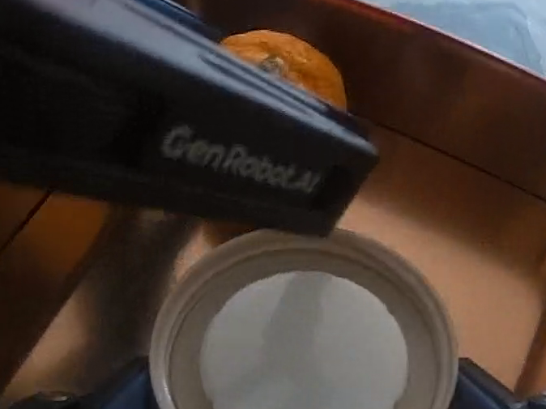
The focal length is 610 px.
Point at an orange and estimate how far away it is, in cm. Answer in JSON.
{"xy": [312, 69], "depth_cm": 17.3}
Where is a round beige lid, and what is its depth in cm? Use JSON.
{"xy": [304, 364], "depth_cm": 12.6}
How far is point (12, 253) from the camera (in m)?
0.192
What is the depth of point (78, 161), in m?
0.065
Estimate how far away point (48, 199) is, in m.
0.202
